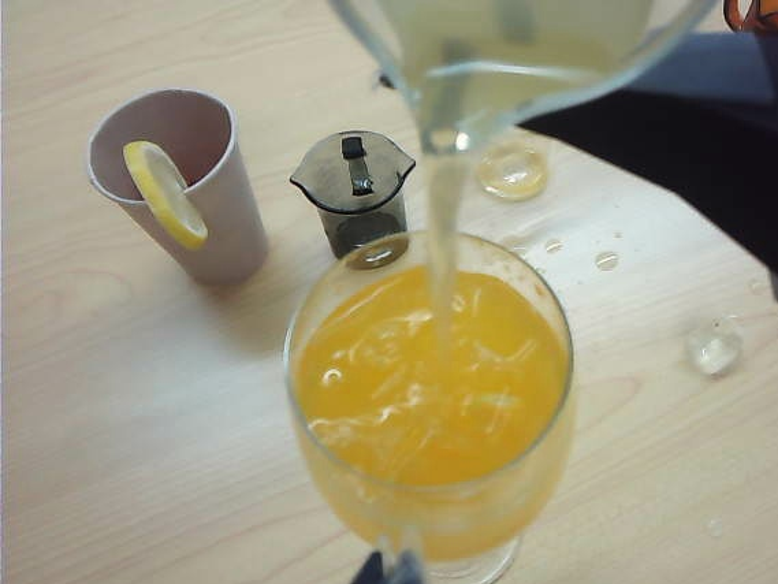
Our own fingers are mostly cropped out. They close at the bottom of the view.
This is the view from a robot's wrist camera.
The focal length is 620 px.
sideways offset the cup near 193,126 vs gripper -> I'd say 13.4 cm left.
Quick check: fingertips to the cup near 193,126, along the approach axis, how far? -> The cup near 193,126 is 28.7 cm ahead.
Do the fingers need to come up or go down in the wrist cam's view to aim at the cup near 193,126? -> Up, toward the cup near 193,126.
